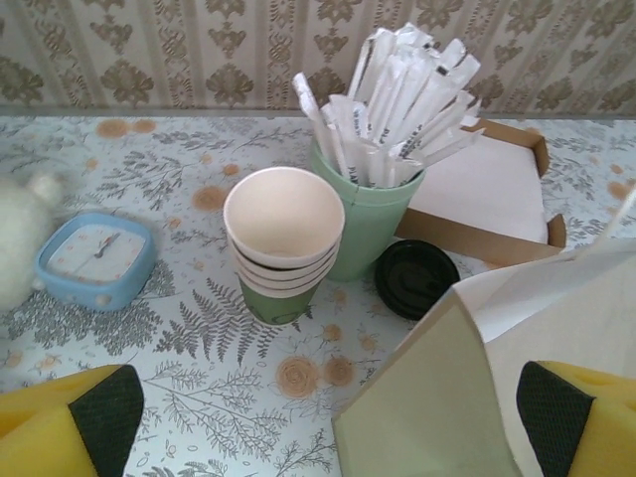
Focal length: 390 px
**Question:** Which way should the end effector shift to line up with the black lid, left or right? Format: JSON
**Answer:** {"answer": "right"}

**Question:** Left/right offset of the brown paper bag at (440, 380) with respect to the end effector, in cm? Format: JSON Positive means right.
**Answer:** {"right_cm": 5}

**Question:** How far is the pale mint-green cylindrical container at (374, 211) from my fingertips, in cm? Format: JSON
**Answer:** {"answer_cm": 25}

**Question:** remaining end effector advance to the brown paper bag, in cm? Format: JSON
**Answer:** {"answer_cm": 4}

